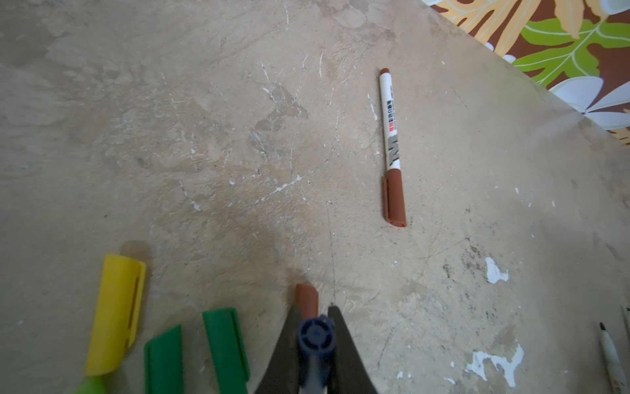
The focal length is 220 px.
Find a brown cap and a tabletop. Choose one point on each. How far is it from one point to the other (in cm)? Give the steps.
Brown cap: at (306, 296), depth ≈ 12.0 cm
Tabletop: at (238, 136), depth ≈ 14.3 cm
Difference across the image ≈ 9.8 cm
Depth difference = 14.3 - 12.0 = 2.3 cm
Straight-line distance = √(difference across the image² + depth difference²) = √(9.8² + 2.3²) = 10.1 cm
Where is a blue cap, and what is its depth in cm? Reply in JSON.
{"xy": [315, 336], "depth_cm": 6.9}
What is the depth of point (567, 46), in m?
0.36
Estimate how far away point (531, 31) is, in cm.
34.9
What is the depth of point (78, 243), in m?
0.10
